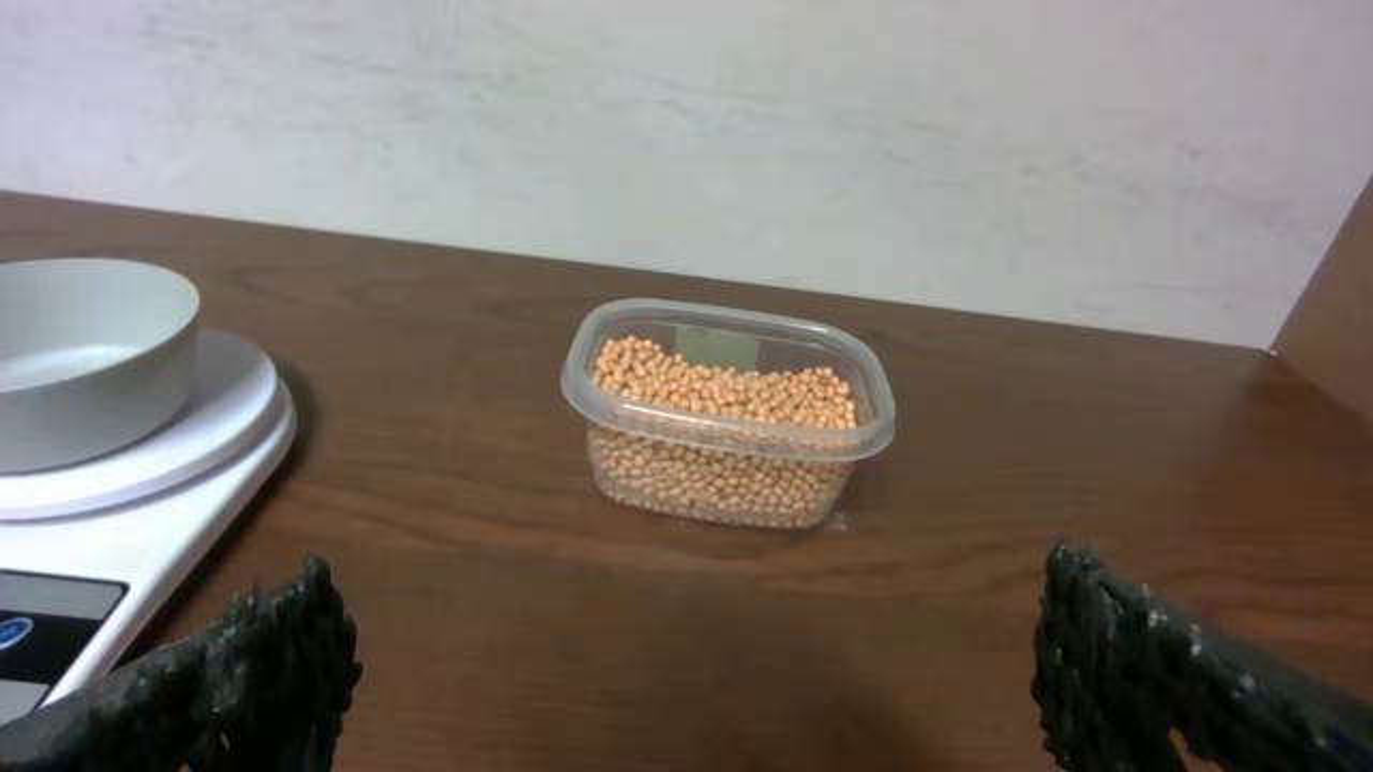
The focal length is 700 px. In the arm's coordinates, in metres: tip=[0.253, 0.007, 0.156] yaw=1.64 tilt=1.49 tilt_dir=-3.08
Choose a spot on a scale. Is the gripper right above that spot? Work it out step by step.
Scale: pixel (112, 522)
Going straight down, the gripper lands: below the picture
Gap right in the picture ≈ -0.215 m
Gap up in the picture ≈ 0.146 m
Picture right, in the arm's axes = (cos(yaw), sin(yaw)) = (cos(1.64), sin(1.64)) = (-0.069, 0.998)
Picture up, in the arm's axes = (-sin(yaw), cos(yaw)) = (-0.998, -0.069)
Move = gap right × picture right + gap up × picture up = -0.215 × (-0.069, 0.998) + 0.146 × (-0.998, -0.069) = (-0.131, -0.225) m
Target = tip + move = (0.253, 0.007) + (-0.131, -0.225) = (0.122, -0.218) m
Distance to move = √((-0.131)² + (-0.225)²) = 0.260 m
Lined up (within 0.02 m)? 0.260 ≥ 0.02, so no
